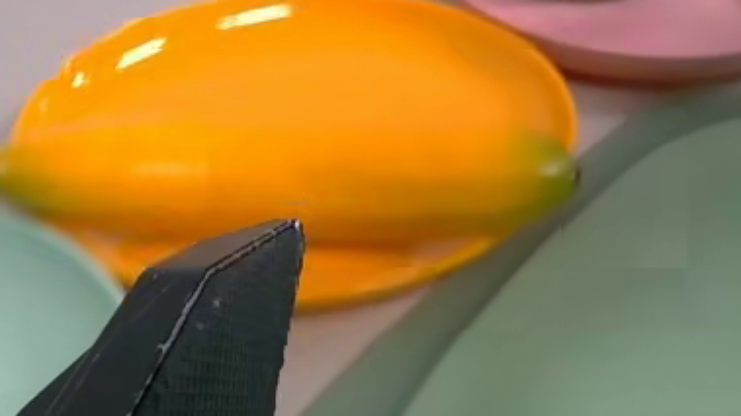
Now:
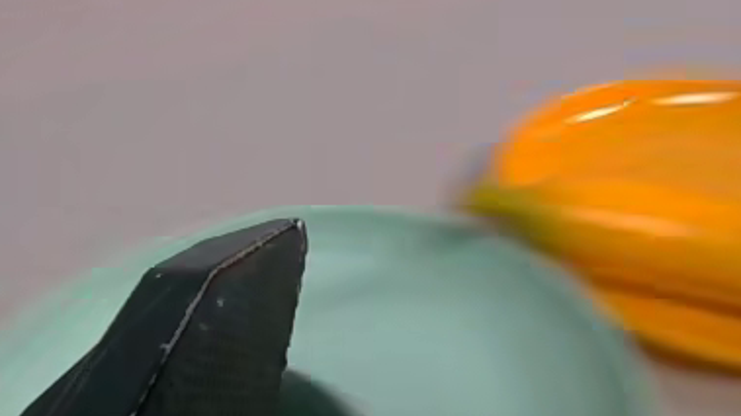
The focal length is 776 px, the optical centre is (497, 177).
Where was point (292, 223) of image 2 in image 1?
on the gripper
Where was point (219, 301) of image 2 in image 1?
on the gripper
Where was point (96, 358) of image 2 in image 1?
on the gripper
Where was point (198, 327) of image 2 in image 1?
on the gripper
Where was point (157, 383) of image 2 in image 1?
on the gripper
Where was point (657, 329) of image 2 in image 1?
hidden
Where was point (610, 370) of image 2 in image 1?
hidden
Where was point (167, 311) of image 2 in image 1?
on the gripper
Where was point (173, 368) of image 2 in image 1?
on the gripper
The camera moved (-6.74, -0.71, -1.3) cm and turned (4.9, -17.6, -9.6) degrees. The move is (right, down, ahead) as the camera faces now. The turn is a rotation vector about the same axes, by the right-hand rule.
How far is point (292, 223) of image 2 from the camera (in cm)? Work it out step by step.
Same point in image 1: it moves with the camera, so can't triangulate
Depth by eye ≈ 9.8 cm
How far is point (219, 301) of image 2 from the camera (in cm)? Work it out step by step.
Same point in image 1: it moves with the camera, so can't triangulate
Depth by eye ≈ 7.4 cm
